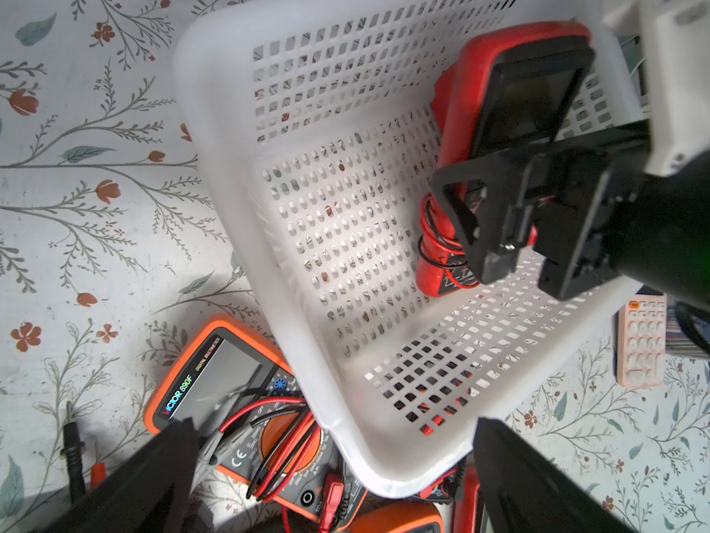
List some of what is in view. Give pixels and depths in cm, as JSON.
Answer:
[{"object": "calculator", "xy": [640, 341], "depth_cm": 41.3}, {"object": "red multimeter", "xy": [499, 77], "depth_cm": 16.1}, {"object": "orange multimeter", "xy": [227, 393], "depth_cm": 19.3}]

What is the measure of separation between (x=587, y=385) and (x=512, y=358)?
237 millimetres

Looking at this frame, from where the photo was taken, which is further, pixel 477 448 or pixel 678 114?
pixel 678 114

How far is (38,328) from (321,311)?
197mm

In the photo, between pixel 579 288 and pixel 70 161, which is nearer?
pixel 579 288

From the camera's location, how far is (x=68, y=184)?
0.636 feet

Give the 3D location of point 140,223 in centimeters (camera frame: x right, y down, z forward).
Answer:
(-16.2, -3.0, 21.0)

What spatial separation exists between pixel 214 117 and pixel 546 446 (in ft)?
1.444

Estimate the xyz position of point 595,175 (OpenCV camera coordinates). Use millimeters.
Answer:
(98, -35, 132)

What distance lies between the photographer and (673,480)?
440 mm

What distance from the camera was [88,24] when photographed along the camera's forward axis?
0.205 metres

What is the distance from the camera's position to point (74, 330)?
0.191 metres

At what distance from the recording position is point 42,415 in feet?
0.594

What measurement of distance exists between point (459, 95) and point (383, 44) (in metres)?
0.077

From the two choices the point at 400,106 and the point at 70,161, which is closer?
the point at 70,161

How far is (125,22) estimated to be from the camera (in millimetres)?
215

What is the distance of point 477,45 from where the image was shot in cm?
15.8

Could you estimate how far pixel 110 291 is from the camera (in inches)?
7.89
